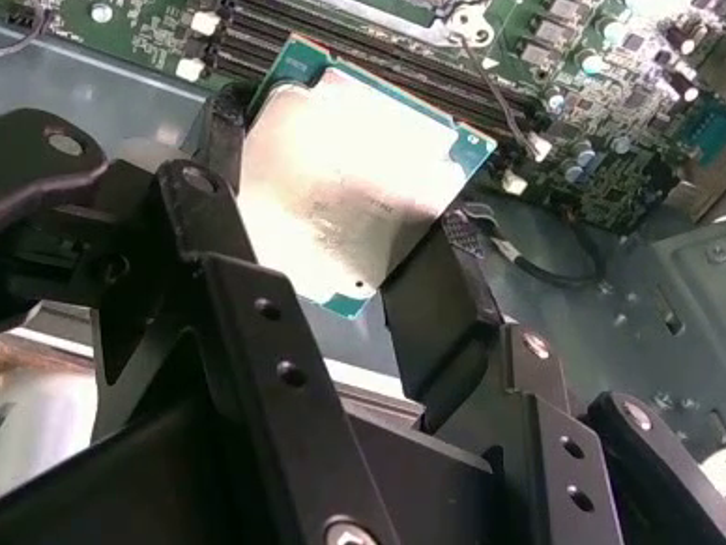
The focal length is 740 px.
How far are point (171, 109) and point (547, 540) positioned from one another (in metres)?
0.244

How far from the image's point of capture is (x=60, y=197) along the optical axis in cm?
9.7

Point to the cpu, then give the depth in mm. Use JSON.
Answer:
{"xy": [341, 178], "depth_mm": 146}

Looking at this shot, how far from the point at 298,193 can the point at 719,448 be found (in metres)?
0.168

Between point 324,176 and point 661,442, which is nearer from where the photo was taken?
point 661,442

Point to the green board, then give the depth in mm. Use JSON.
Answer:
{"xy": [618, 10], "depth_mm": 298}

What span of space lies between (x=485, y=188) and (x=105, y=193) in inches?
10.21

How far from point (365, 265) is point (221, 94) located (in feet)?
0.154

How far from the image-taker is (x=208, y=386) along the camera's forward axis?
0.272 feet

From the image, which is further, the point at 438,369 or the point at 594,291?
the point at 594,291

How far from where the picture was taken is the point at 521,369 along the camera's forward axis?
0.393 ft

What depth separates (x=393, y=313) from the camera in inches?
6.20

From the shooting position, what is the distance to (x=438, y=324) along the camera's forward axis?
0.469 ft

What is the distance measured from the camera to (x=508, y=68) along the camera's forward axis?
0.311m

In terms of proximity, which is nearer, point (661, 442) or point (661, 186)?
point (661, 442)

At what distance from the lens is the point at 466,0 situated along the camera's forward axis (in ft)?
0.948

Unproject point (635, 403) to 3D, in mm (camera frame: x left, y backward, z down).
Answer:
(-44, -127, 21)

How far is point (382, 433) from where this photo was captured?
9.4 cm

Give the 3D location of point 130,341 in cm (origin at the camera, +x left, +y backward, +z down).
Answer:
(3.4, -10.5, 1.0)
